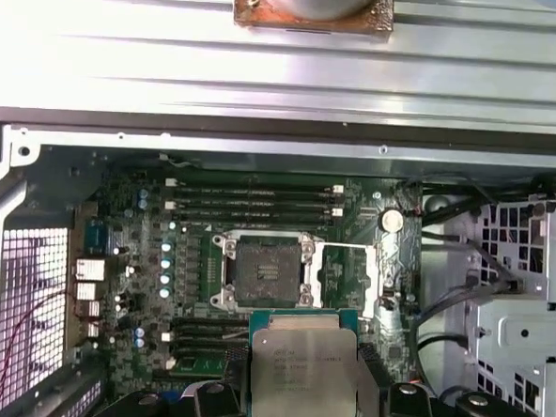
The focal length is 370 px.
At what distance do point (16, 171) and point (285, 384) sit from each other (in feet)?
0.575

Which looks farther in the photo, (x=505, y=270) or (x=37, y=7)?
(x=37, y=7)

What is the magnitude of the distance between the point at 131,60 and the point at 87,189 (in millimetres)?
155

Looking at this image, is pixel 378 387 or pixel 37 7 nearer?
pixel 378 387

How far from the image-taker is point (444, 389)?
0.357 meters

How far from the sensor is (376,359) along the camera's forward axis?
138 mm

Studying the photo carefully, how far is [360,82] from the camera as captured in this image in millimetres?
375

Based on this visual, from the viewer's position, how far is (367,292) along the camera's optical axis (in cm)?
30.2

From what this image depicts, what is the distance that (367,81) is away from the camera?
375 millimetres

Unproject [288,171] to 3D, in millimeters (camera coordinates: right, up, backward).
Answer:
(10, 33, -331)

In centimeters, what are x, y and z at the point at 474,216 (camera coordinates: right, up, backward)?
(19.5, -0.8, -36.6)

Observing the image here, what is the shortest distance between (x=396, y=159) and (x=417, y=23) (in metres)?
0.254

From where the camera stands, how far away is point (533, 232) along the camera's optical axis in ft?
0.942

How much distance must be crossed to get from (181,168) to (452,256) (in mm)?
272

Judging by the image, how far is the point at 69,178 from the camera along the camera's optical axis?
25.2cm

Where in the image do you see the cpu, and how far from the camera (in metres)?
(303, 372), 0.148 metres

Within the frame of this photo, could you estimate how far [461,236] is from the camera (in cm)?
36.2

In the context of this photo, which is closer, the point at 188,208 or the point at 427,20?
the point at 188,208
